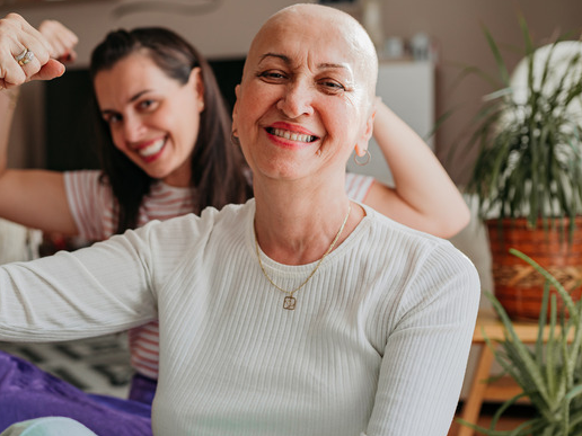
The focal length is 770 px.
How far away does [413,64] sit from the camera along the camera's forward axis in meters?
4.61

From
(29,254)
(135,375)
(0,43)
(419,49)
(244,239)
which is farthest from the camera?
(419,49)

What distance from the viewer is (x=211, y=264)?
116 cm

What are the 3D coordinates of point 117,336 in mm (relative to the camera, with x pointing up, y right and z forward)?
(-588, -858, 3773)

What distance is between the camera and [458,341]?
3.16ft

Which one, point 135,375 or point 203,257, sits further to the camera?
point 135,375

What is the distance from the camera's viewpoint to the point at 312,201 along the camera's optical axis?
1085 mm

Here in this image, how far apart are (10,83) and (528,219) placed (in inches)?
51.7

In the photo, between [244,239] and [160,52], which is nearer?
[244,239]

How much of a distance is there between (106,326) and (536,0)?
4234mm

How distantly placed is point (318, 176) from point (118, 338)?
2.85 metres

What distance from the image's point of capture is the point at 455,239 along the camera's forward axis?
2351 mm

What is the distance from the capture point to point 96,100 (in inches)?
67.2

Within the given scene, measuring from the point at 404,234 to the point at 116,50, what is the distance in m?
0.84

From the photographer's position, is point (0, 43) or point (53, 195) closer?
point (0, 43)

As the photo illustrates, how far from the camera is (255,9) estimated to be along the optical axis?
16.9ft

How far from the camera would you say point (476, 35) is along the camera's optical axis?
191 inches

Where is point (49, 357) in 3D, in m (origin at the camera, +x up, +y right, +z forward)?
(-0.61, -1.05, 3.29)

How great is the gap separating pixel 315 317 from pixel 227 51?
172 inches

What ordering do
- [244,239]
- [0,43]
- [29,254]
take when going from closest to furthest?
[0,43] < [244,239] < [29,254]

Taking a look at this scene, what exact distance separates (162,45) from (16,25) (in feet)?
2.14

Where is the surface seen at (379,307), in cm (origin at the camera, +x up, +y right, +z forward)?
(-12, 12, 102)

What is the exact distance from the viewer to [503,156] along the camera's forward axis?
1.92 metres
